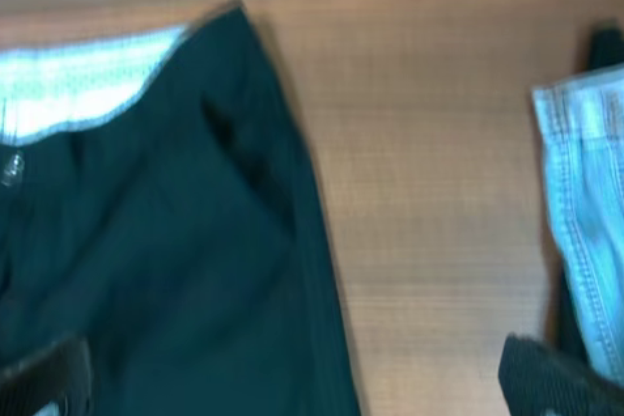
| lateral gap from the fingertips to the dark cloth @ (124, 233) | left: 0.134m |
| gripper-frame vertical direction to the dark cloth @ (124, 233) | down |
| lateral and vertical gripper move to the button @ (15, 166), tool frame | left: 0.228m / down: 0.042m |
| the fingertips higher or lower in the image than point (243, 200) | lower |
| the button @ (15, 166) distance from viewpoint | 0.327m |
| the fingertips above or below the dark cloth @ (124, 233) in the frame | below |
